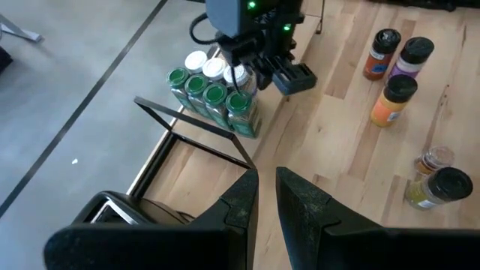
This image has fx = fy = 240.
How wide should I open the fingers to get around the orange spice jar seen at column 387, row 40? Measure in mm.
roughly 43 mm
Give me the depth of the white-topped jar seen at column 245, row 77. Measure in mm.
roughly 419 mm
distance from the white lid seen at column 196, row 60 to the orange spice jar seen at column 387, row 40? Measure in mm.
roughly 358 mm
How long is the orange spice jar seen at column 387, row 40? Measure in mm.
roughly 109 mm
